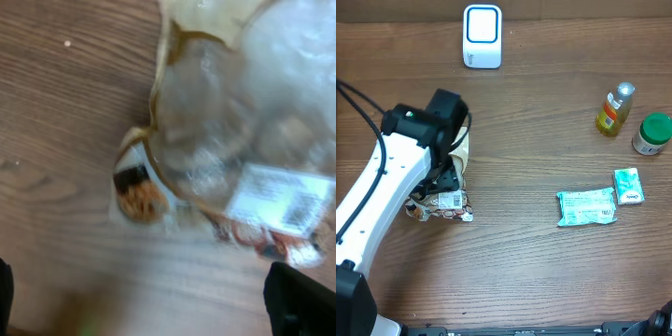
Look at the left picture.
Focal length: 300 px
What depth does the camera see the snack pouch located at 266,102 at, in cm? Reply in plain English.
The depth is 18.2 cm.
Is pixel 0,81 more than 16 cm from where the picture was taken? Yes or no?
Yes.
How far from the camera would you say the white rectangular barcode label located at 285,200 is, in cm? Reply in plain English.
16.9 cm, roughly.
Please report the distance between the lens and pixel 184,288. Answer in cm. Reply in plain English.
Its depth is about 24.4 cm.
